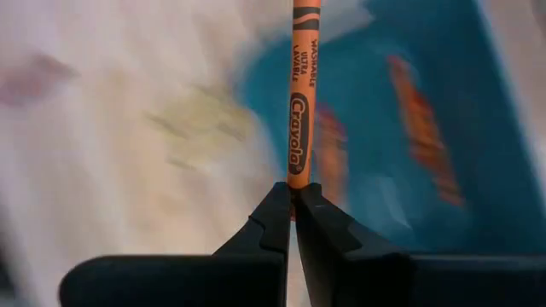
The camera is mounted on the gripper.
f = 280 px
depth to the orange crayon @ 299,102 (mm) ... 91
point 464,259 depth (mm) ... 35
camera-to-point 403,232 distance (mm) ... 232
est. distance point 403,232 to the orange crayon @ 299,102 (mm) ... 194
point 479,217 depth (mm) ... 210
